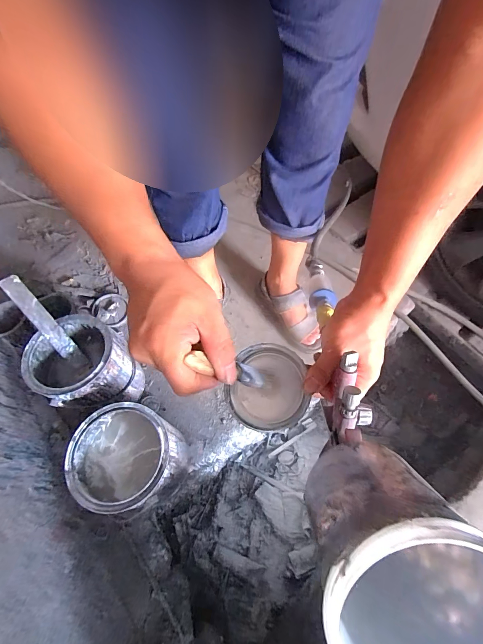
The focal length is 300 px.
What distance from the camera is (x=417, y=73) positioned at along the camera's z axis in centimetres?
26.0

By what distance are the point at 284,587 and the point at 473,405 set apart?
0.72 metres

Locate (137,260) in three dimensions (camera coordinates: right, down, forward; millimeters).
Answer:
(-80, -46, 234)

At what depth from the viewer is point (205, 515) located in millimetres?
788

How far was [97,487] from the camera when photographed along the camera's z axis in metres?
0.51

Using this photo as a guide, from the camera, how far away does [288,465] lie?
2.733ft

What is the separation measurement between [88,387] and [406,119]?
1.880 feet

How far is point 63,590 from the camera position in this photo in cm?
41.6

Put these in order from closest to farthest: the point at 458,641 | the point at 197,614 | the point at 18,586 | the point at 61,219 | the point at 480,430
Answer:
the point at 458,641 → the point at 18,586 → the point at 197,614 → the point at 480,430 → the point at 61,219

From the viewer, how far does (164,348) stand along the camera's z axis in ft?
0.69

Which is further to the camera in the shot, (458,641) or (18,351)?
(18,351)

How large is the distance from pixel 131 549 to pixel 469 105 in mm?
790

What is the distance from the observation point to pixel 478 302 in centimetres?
80.2

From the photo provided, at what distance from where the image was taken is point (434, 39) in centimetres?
24.4

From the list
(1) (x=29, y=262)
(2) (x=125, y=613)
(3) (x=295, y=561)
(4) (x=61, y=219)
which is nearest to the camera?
(2) (x=125, y=613)

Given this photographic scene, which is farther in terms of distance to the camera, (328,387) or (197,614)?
(197,614)

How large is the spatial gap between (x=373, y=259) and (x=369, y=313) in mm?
53

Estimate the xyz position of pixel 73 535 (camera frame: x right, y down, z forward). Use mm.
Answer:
(-298, 380, 514)

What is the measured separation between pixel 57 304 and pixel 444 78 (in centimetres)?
75.8

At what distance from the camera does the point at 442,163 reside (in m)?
0.25

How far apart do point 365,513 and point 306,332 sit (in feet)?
1.97

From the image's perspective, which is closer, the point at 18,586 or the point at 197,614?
the point at 18,586

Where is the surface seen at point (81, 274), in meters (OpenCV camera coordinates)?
(-0.483, -0.141, 0.924)
